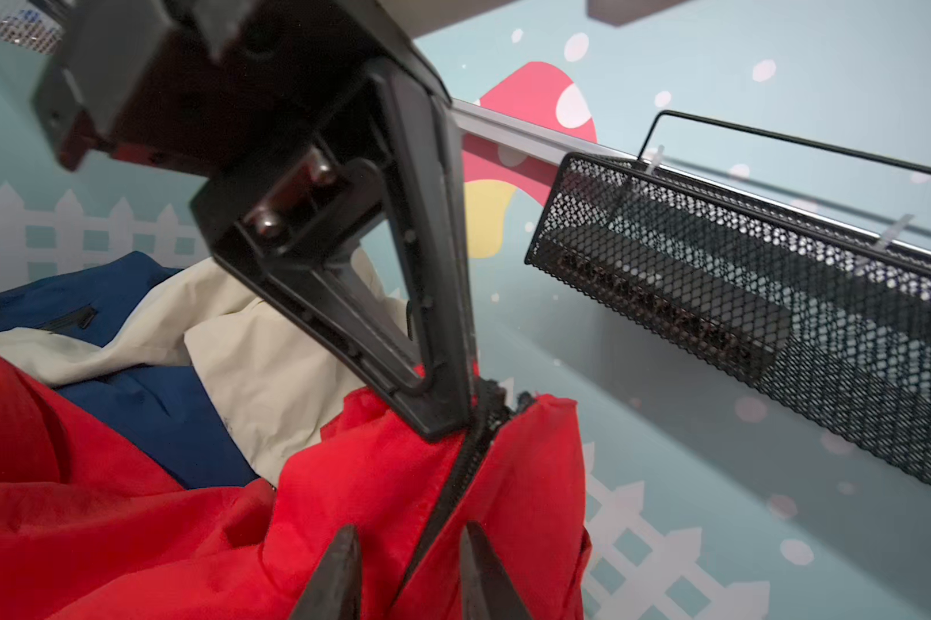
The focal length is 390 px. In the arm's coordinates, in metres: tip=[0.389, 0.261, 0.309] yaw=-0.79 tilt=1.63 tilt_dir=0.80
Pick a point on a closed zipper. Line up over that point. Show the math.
Closed zipper: at (460, 471)
Going straight down, the gripper lands at: (406, 571)
Offset right in the picture ≈ 0.006 m
Offset up in the picture ≈ 0.013 m
Picture right, in the arm's axes = (cos(yaw), sin(yaw)) = (cos(-0.79), sin(-0.79)) = (0.704, -0.710)
Picture up, in the arm's axes = (-sin(yaw), cos(yaw)) = (0.710, 0.704)
Move = offset right × picture right + offset up × picture up = 0.006 × (0.704, -0.710) + 0.013 × (0.710, 0.704) = (0.013, 0.005) m
New position = tip + move = (0.389, 0.261) + (0.013, 0.005) = (0.402, 0.266) m
Distance to move = √(0.013² + 0.005²) = 0.014 m
Lined up already (within 0.02 m)? 0.014 < 0.02, so yes
